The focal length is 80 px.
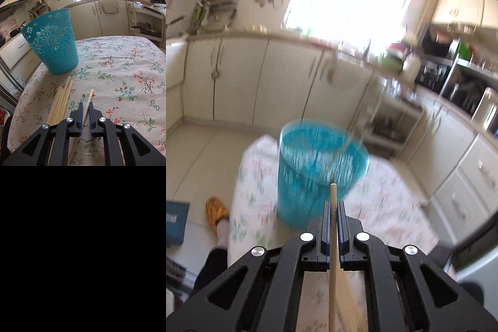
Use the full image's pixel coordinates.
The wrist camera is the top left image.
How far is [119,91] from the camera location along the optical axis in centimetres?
13.0

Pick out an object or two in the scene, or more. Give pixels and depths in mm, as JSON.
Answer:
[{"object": "single chopstick", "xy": [89, 99], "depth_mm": 135}, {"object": "floral tablecloth", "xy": [131, 76], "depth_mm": 141}, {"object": "basket", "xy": [53, 47], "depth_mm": 147}]

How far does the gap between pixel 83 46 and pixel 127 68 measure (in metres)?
0.195

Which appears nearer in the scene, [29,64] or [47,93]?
[47,93]

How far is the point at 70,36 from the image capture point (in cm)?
15.9

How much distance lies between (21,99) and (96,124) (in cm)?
24.5

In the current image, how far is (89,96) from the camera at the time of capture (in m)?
0.138

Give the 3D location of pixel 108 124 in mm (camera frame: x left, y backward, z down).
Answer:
(-26, -67, 41)

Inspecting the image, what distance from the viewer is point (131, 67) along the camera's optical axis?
15.7 cm

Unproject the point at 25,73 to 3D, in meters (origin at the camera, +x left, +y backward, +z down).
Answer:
(0.920, -1.016, -0.163)

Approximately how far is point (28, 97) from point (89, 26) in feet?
3.426

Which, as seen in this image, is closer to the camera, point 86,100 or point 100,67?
point 86,100

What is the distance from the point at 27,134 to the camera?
113 mm

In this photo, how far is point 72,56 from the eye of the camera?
0.633 feet

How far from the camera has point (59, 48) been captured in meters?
0.156

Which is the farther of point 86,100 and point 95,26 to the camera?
point 95,26

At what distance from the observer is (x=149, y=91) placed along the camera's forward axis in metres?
0.106

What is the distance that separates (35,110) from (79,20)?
3.597ft
